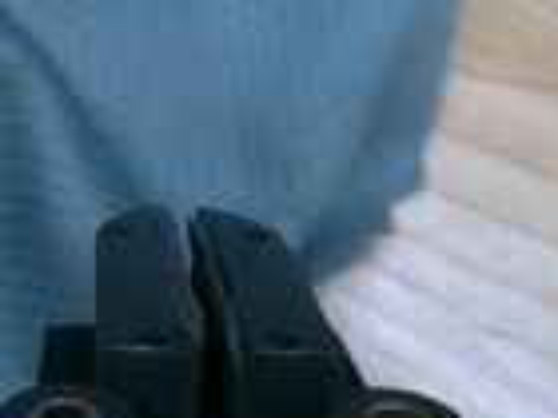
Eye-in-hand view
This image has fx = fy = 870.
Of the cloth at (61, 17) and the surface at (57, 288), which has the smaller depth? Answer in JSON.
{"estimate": "surface at (57, 288)"}
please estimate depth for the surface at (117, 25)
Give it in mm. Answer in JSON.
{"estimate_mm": 126}
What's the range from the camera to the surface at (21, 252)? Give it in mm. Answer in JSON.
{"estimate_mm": 96}
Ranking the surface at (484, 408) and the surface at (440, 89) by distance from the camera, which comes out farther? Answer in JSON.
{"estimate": "surface at (440, 89)"}
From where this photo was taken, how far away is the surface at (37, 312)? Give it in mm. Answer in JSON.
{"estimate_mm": 97}
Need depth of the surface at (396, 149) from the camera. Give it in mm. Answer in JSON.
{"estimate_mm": 147}
